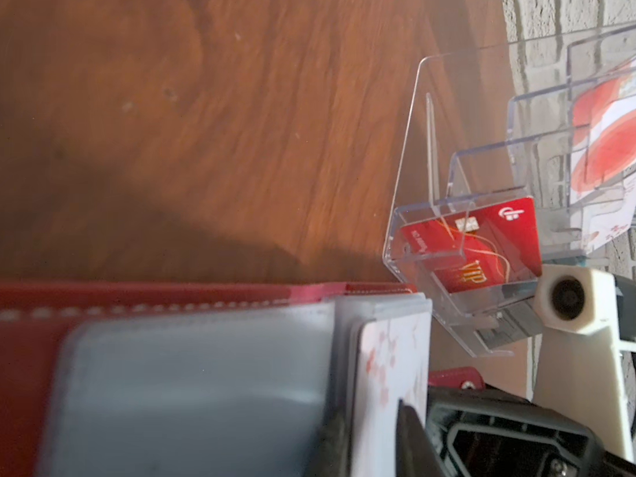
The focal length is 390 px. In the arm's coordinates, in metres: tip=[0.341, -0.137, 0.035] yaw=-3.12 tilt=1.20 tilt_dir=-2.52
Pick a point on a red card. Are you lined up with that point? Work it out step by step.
Red card: pixel (474, 256)
Going straight down, the gripper lands at: (370, 427)
Error right in the image ≈ 0.095 m
Error up in the image ≈ 0.035 m
Image right, in the arm's axes = (cos(yaw), sin(yaw)) = (cos(-3.12), sin(-3.12)) = (-1.000, -0.022)
Image up, in the arm's axes = (-sin(yaw), cos(yaw)) = (0.022, -1.000)
Move = error right * image right + error up * image up = 0.095 * (-1.000, -0.022) + 0.035 * (0.022, -1.000) = (-0.094, -0.037) m
Goal = tip + move = (0.341, -0.137) + (-0.094, -0.037) = (0.247, -0.174) m
Length of the move = sqrt((-0.094)^2 + (-0.037)^2) = 0.101 m
Lined up (within 0.02 m)? 0.101 >= 0.02, so no
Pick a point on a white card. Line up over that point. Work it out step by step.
White card: pixel (393, 352)
Going straight down, the gripper lands at: (370, 427)
Error right in the image ≈ 0.010 m
Error up in the image ≈ 0.014 m
Image right, in the arm's axes = (cos(yaw), sin(yaw)) = (cos(-3.12), sin(-3.12)) = (-1.000, -0.022)
Image up, in the arm's axes = (-sin(yaw), cos(yaw)) = (0.022, -1.000)
Move = error right * image right + error up * image up = 0.010 * (-1.000, -0.022) + 0.014 * (0.022, -1.000) = (-0.010, -0.014) m
Goal = tip + move = (0.341, -0.137) + (-0.010, -0.014) = (0.331, -0.151) m
Length of the move = sqrt((-0.010)^2 + (-0.014)^2) = 0.017 m
Lined up to begin with (within 0.02 m)? 0.017 < 0.02, so yes
